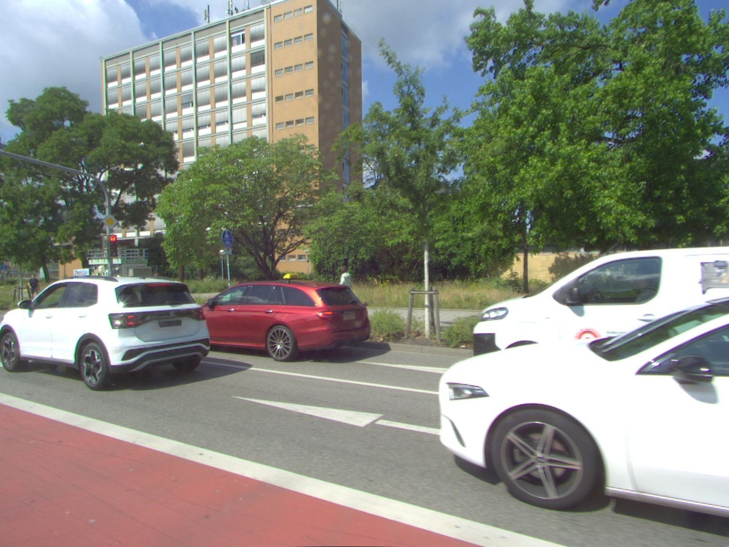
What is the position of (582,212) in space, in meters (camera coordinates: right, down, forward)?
(6.41, -1.71, 13.54)

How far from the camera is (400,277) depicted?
973 inches

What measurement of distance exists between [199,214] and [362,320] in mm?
13209

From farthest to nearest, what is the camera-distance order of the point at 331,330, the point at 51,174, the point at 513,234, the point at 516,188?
the point at 51,174
the point at 513,234
the point at 516,188
the point at 331,330

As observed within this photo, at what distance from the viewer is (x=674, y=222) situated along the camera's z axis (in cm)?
1592

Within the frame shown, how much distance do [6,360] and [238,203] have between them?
15324mm

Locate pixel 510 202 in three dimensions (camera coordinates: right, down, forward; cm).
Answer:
(472, -223, 1487)

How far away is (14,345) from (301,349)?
15.8ft

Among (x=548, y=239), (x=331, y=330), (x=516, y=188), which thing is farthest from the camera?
(x=516, y=188)

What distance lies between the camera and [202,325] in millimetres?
7097

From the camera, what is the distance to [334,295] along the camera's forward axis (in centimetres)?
852

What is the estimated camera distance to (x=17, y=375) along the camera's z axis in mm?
6891

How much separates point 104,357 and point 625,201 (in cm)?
1577

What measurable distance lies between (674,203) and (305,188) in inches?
568

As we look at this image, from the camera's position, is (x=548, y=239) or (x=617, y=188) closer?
(x=548, y=239)

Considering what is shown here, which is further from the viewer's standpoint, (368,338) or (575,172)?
(575,172)

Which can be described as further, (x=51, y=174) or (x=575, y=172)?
(x=51, y=174)

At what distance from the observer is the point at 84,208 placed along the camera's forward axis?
42.7 metres

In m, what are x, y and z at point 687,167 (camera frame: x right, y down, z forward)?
(10.17, -3.22, 14.72)

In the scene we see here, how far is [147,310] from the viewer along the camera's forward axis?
6249 millimetres

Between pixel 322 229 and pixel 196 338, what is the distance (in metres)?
15.4

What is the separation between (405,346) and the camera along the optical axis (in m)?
9.54

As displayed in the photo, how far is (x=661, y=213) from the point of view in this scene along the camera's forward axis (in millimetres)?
16083
